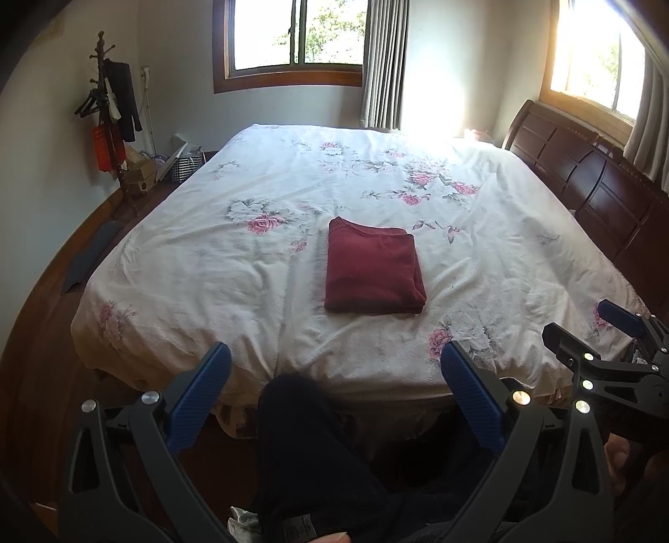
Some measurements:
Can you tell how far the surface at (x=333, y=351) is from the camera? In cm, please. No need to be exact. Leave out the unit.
50
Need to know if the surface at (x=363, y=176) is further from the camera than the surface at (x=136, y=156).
No.
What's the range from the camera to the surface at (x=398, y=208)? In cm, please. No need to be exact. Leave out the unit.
91
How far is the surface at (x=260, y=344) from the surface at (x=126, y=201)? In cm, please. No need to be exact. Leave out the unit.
235
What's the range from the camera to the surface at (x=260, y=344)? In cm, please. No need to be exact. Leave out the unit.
50
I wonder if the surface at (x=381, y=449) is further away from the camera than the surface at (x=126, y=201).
No.
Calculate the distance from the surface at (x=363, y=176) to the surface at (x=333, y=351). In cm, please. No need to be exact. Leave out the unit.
87
